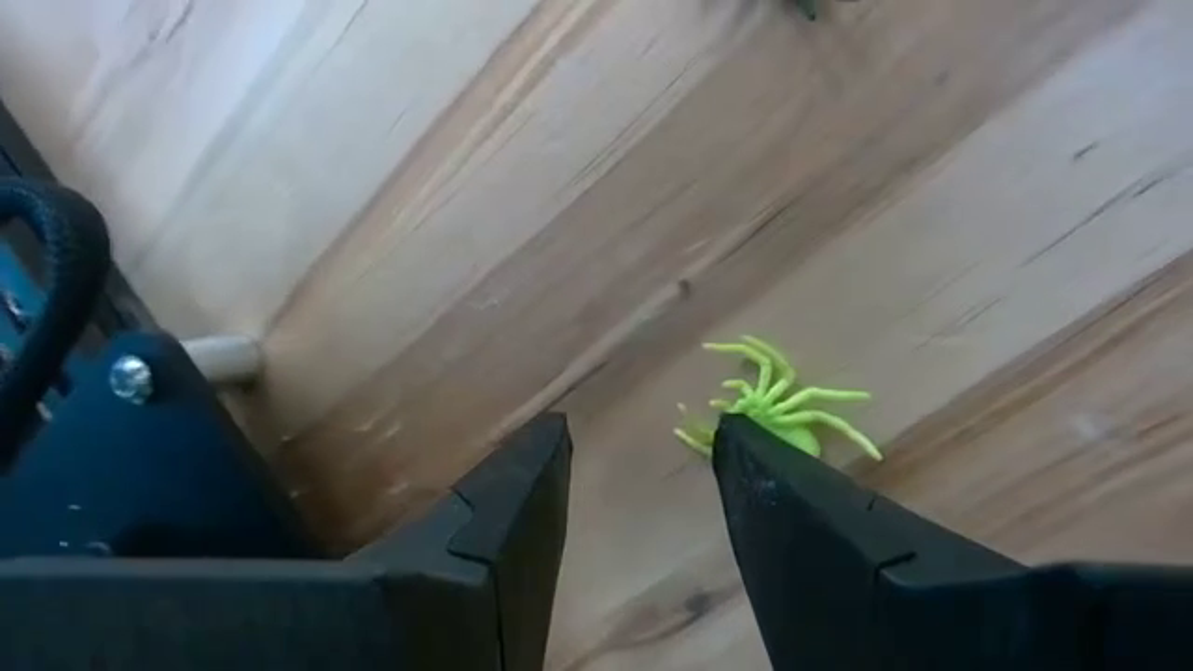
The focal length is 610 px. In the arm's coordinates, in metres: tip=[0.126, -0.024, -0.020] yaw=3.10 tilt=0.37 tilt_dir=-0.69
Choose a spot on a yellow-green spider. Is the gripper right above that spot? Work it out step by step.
Yellow-green spider: at (774, 403)
Going straight down, the gripper lands at: (656, 446)
Error right in the picture ≈ 0.020 m
Error up in the picture ≈ 0.010 m
Picture right, in the arm's axes = (cos(yaw), sin(yaw)) = (cos(3.10), sin(3.10)) = (-0.999, 0.042)
Picture up, in the arm's axes = (-sin(yaw), cos(yaw)) = (-0.042, -0.999)
Move = error right × picture right + error up × picture up = 0.020 × (-0.999, 0.042) + 0.010 × (-0.042, -0.999) = (-0.020, -0.009) m
New position = tip + move = (0.126, -0.024) + (-0.020, -0.009) = (0.106, -0.033) m
Distance to move = √((-0.020)² + (-0.009)²) = 0.022 m
Lined up (within 0.02 m)? 0.022 ≥ 0.02, so no
